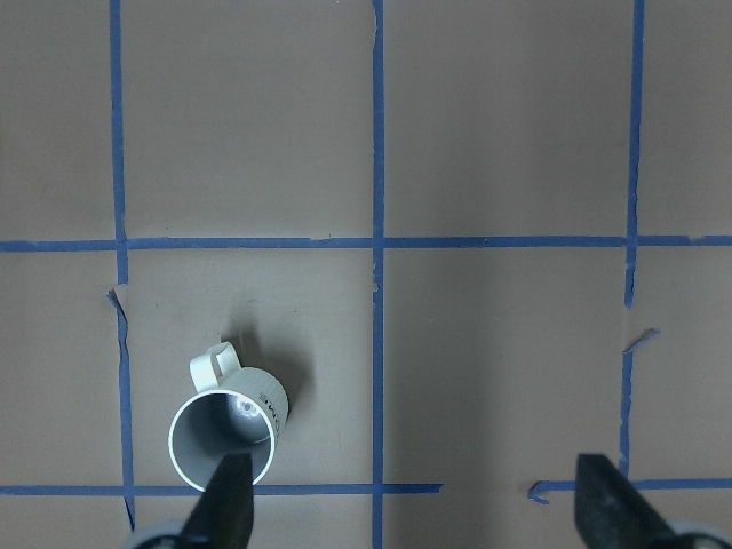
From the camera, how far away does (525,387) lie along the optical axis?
0.510 meters

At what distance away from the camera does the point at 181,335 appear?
19.77 inches

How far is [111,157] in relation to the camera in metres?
0.489

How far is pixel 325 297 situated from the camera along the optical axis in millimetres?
502

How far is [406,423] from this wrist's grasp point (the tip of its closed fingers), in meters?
0.362

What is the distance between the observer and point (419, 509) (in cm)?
51.6

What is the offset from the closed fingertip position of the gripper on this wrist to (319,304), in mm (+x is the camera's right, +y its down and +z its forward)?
(-61, -29, 342)

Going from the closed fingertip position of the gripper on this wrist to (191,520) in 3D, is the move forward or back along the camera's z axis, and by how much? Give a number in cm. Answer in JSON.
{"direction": "back", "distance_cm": 4.8}

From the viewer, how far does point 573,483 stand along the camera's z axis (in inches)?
20.38

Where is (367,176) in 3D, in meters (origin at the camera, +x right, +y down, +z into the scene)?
(-0.003, -0.091, 0.495)

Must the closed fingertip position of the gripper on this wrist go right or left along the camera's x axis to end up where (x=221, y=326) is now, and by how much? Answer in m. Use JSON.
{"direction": "left", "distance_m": 0.154}

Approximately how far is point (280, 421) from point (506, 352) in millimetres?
220

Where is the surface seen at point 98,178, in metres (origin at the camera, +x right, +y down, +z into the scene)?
(-0.253, -0.088, 0.491)

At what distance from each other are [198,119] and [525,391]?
1.318ft

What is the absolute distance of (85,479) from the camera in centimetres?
51.0

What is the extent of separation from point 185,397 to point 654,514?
46.4cm

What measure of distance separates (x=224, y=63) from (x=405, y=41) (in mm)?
167

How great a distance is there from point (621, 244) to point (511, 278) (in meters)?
0.109

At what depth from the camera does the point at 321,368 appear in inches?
19.93

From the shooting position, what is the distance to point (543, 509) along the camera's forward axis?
1.702ft

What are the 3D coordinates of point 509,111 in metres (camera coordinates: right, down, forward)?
(0.129, -0.151, 0.493)

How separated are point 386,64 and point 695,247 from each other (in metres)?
0.342
